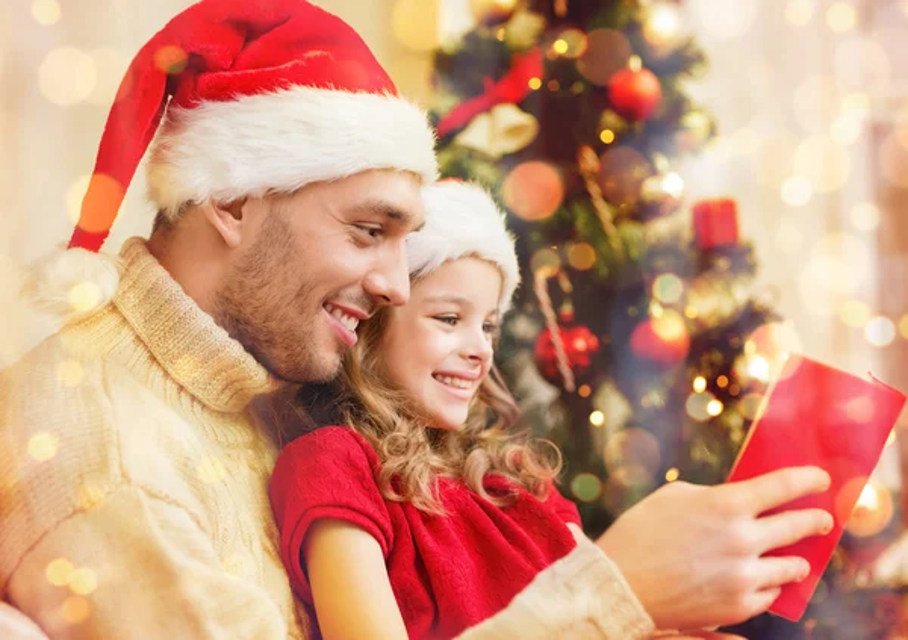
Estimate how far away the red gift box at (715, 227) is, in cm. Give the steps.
Opposite edges: (713, 198), (713, 248)
Physical size ≈ 6.6 cm
Size in the image = 248 − 198 = 50 px
Focal length ≈ 860 px
Depth = focal length × physical size / size in the image = 860 × 6.6 / 50 = 113.5 cm
